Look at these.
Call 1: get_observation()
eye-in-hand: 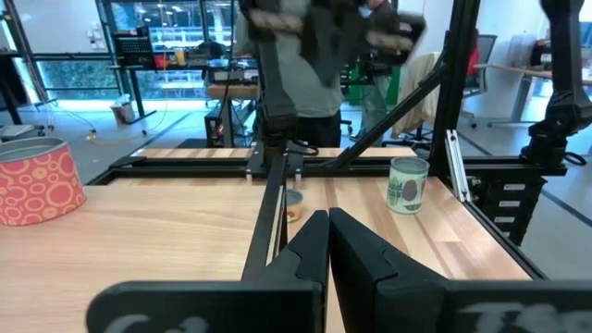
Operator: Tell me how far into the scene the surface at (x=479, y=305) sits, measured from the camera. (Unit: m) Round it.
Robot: about 0.04 metres
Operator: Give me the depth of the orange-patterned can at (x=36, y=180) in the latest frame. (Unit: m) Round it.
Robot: about 0.24 metres
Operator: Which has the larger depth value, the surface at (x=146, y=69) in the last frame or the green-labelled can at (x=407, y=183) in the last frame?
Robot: the surface at (x=146, y=69) in the last frame
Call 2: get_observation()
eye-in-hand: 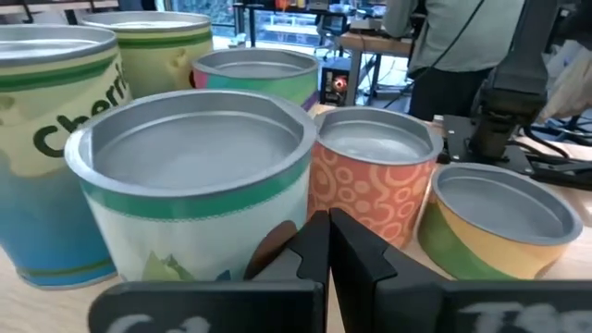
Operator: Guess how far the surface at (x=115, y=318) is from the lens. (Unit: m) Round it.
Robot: about 0.04 metres
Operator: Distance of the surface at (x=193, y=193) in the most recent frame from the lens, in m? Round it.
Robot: about 0.07 metres
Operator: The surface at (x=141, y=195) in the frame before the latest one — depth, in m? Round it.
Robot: about 0.30 metres
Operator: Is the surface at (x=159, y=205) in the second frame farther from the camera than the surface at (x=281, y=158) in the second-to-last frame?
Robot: no
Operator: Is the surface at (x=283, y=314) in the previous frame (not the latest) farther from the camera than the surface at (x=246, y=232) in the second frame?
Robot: no
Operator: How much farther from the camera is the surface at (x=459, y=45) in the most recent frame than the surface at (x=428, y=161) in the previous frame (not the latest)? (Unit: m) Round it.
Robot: 0.53 metres
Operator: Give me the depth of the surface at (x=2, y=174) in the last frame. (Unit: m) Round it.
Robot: about 0.10 metres
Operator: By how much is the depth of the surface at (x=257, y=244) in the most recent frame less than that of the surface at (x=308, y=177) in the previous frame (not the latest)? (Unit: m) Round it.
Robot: 0.58 metres
